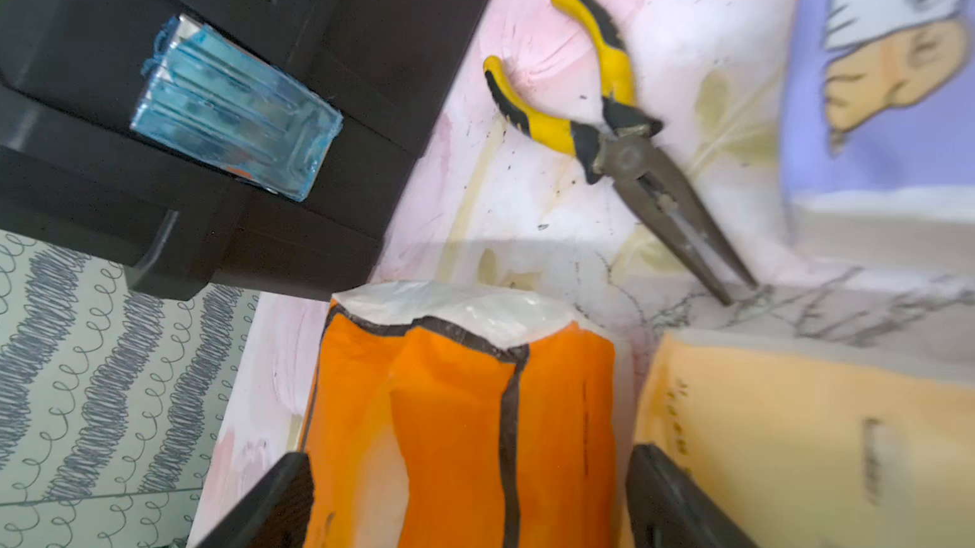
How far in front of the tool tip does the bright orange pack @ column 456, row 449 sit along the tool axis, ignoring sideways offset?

Approx. 0.3 inches.

